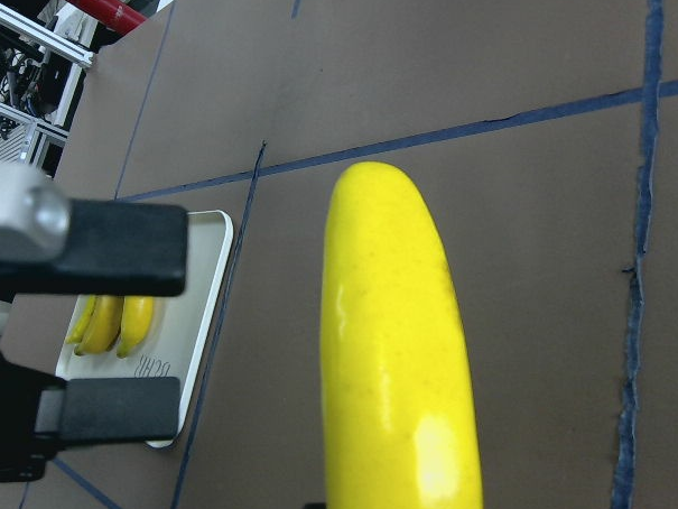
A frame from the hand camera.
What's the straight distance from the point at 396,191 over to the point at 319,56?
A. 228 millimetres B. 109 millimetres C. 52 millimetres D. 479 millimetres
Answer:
D
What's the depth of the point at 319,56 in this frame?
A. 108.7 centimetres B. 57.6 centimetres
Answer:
B
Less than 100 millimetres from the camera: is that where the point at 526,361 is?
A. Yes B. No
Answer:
B
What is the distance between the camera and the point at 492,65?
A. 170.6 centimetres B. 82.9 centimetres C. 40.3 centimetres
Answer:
C
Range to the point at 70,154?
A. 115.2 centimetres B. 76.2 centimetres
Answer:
A
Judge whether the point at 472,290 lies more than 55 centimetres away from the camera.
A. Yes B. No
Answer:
B
